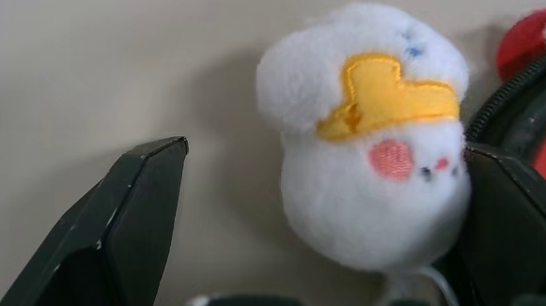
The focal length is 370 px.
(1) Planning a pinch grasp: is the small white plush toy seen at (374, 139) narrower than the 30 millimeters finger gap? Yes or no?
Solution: No.
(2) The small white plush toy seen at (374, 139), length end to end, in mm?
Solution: About 64 millimeters.
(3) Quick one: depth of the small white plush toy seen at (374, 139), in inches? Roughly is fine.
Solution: Around 3 inches.
